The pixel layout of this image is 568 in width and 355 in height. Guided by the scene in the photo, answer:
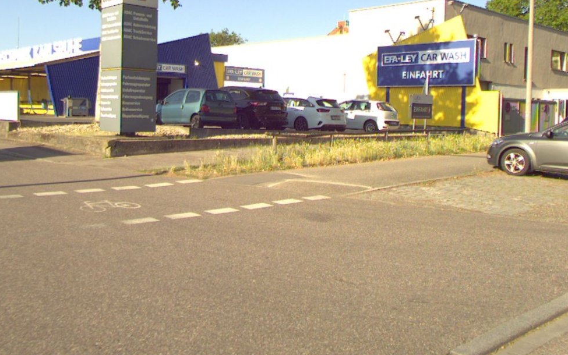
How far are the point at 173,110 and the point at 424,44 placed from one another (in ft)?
59.4

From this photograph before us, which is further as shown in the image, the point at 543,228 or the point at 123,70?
the point at 123,70

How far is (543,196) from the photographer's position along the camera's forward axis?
11003 millimetres

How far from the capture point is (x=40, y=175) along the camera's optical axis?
1048cm

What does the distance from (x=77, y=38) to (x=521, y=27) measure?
30.6 meters

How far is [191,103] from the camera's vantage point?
18.6m

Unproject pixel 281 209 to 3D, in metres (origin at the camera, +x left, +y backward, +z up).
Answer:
(0.06, -8.42, -0.44)

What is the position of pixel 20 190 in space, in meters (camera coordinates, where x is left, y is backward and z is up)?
(4.19, -8.83, -0.21)

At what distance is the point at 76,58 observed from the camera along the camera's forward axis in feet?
99.6

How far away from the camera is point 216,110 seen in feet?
61.0

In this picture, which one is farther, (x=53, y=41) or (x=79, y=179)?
(x=53, y=41)

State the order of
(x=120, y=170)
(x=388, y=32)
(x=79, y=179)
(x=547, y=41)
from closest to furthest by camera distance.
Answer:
(x=79, y=179) < (x=120, y=170) < (x=388, y=32) < (x=547, y=41)

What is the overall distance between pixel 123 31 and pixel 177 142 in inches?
125

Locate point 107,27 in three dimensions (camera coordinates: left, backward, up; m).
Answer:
(4.79, -15.03, 3.91)

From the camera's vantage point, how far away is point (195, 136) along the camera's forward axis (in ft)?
54.8

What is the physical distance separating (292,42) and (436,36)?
13.4m

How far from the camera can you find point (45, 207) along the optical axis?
7.57m

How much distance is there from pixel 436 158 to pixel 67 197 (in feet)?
34.1

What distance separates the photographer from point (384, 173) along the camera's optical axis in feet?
41.4

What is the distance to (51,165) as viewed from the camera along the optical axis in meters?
11.9

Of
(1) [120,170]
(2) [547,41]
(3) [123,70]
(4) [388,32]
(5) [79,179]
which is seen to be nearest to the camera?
(5) [79,179]

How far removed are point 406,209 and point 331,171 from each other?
3.75 meters

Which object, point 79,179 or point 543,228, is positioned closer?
point 543,228
